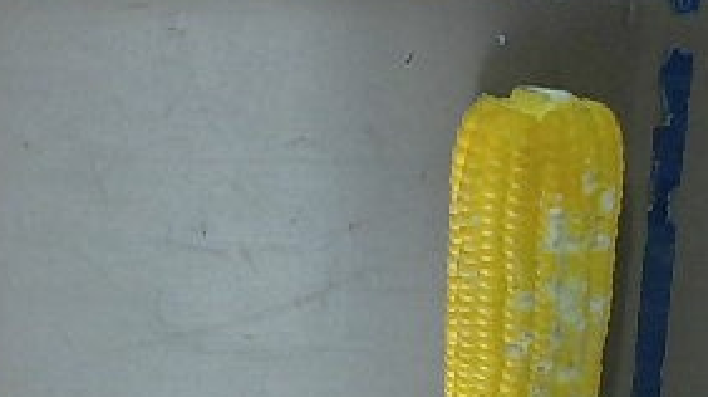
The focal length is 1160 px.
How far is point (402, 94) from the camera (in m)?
0.375
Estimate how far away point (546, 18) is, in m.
0.366
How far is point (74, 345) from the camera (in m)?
0.407
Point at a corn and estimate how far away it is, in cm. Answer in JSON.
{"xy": [536, 202], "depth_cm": 33.6}
